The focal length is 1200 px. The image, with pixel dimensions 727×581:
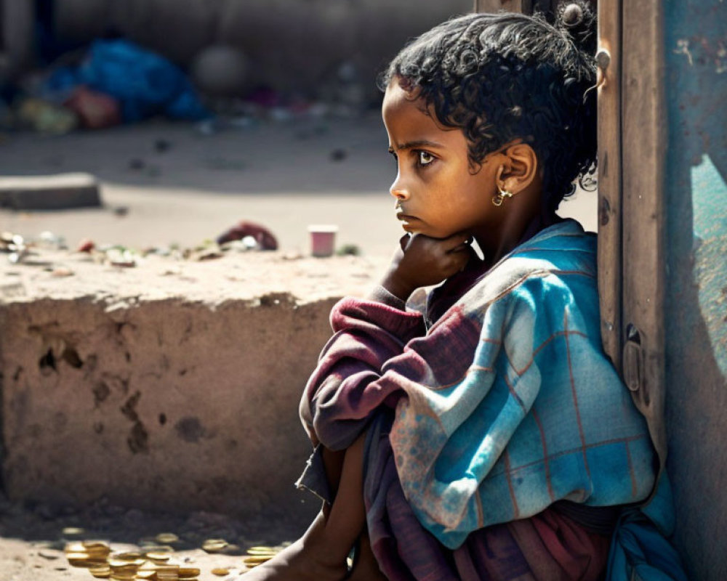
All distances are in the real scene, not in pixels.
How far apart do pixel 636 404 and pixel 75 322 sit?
201 centimetres

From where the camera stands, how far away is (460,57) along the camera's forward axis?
2.40 m

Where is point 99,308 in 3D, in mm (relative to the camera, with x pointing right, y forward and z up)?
(-818, 3707, -55)

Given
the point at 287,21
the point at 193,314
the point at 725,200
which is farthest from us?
the point at 287,21

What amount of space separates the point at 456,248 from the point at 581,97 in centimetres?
40

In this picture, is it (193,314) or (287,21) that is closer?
(193,314)

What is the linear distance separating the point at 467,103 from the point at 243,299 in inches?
57.4

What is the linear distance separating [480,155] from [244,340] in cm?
147

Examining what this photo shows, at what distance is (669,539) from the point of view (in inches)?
93.3

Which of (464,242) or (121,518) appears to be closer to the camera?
(464,242)

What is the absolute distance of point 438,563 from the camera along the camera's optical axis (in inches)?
90.0

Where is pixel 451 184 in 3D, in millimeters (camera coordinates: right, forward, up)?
(178, 2439, 217)

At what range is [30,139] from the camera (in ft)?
37.0

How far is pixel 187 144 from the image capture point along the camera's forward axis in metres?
10.9

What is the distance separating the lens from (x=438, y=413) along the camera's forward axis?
7.36 ft

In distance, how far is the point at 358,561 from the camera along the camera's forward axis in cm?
253

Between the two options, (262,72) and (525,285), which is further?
(262,72)

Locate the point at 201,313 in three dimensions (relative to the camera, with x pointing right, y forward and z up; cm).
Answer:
(-50, 367, -7)

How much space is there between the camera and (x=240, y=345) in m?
3.69

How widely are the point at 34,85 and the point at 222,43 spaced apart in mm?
2020

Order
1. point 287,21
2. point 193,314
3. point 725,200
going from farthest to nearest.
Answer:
point 287,21
point 193,314
point 725,200

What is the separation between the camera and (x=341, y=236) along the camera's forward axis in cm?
663

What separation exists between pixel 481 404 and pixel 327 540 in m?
0.50
